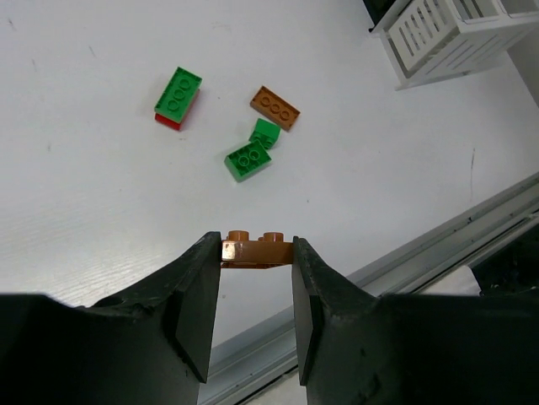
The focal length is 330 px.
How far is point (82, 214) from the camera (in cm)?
35.0
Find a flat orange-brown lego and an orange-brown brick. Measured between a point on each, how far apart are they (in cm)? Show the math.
Flat orange-brown lego: pixel (256, 250), depth ≈ 14.3 cm
Orange-brown brick: pixel (275, 108), depth ≈ 44.8 cm
Gap in the image plane ≈ 15.1 cm
Depth gap = 44.8 - 14.3 = 30.5 cm
Distance = sqrt(gap in the image plane^2 + depth gap^2) = sqrt(15.1^2 + 30.5^2) = 34.0 cm
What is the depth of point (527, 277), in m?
0.48
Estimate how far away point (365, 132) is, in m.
0.49
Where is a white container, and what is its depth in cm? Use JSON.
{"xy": [455, 34], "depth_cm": 42.1}
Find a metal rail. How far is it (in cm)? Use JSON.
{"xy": [438, 245], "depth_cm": 49.0}
